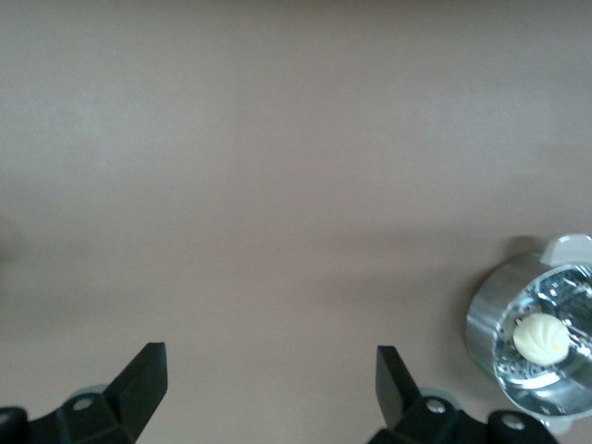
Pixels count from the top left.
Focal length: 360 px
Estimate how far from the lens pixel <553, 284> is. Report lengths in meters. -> 0.58
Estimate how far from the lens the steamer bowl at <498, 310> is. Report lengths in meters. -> 0.52
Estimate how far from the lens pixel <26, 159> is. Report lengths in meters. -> 0.49
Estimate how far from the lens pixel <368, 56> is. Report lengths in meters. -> 0.51
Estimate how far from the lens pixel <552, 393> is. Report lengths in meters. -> 0.60
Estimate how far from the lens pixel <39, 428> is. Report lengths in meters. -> 0.10
